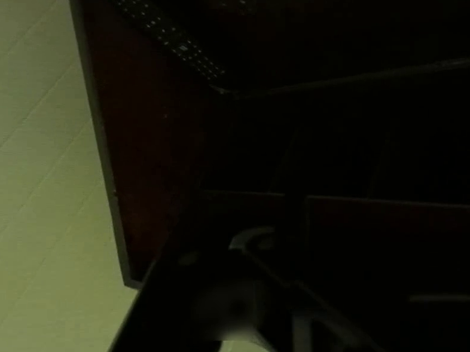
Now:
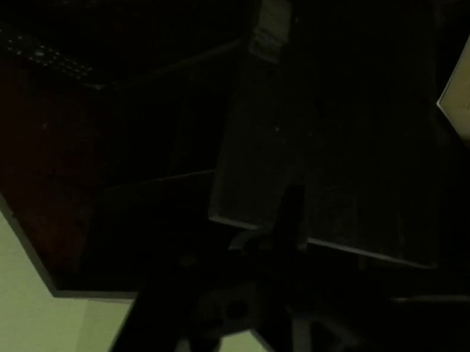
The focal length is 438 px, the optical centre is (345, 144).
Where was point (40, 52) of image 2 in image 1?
[185, 46]
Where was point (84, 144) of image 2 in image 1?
[194, 142]
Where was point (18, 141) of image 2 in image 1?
[140, 124]
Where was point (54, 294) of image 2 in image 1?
[126, 283]
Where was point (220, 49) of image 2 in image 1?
[350, 79]
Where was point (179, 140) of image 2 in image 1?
[287, 158]
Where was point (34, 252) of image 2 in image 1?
[122, 235]
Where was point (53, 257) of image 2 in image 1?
[136, 245]
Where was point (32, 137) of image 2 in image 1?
[153, 124]
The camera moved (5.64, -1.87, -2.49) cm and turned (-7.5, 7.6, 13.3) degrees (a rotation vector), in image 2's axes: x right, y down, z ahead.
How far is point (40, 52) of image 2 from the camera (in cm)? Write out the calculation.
In image 1: (185, 46)
Lens distortion: small
Corrected for the turn = (185, 46) rotated by (7.5, -7.6, -13.3) degrees = (81, 27)
Shift in x = 81 - 40 = 41 px
Pixels from centre = 81 - 345 = -264 px
Depth = (focal length · move right - pixels from centre · move ahead) / shift = (438 · 5.64 - (-264) · (-2.49)) / 41 = (2470.32 - 657.36) / 41 = 1812.96 / 41 = 44.2 cm
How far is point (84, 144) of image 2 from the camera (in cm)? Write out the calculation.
In image 1: (194, 142)
Lens distortion: small
Corrected for the turn = (194, 142) rotated by (7.5, -7.6, -13.3) degrees = (122, 127)
Shift in x = 122 - 84 = 38 px
Pixels from centre = 122 - 345 = -223 px
Depth = (focal length · move right - pixels from centre · move ahead) / shift = (438 · 5.64 - (-223) · (-2.49)) / 38 = (2470.32 - 555.27) / 38 = 1915.05 / 38 = 50.4 cm
